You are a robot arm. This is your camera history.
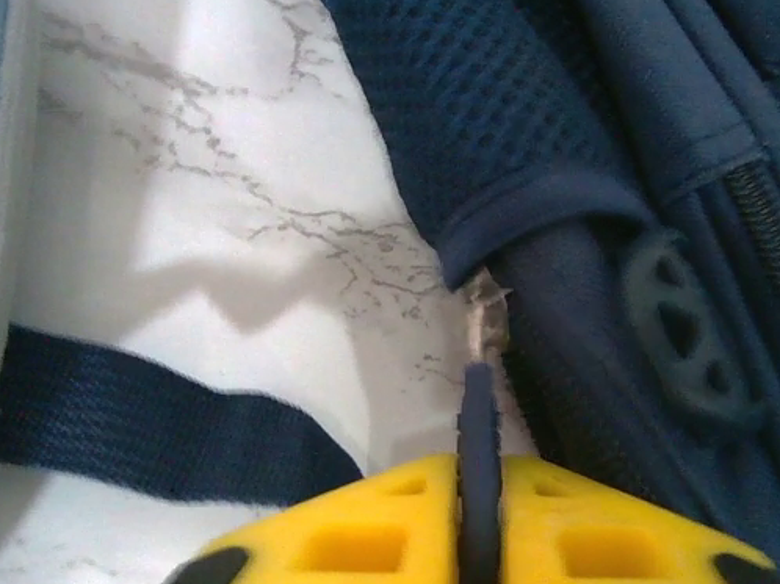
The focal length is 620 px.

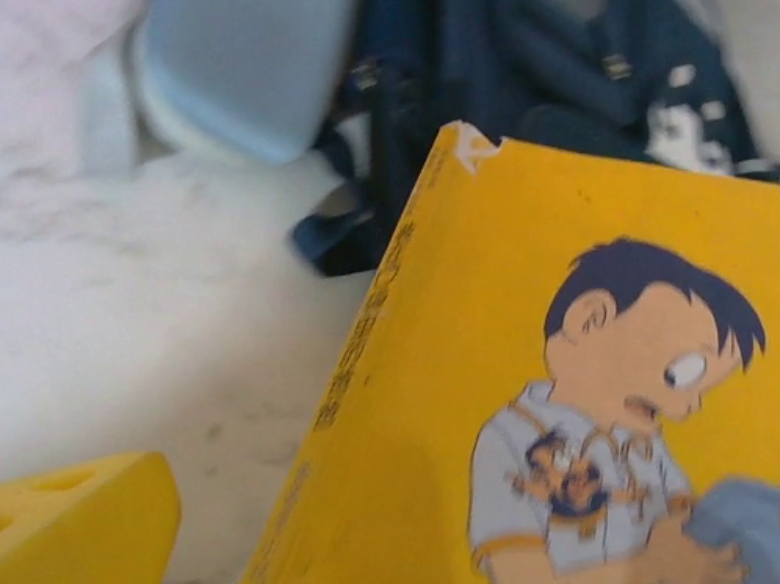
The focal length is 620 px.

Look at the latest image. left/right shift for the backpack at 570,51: Right: 52 mm.
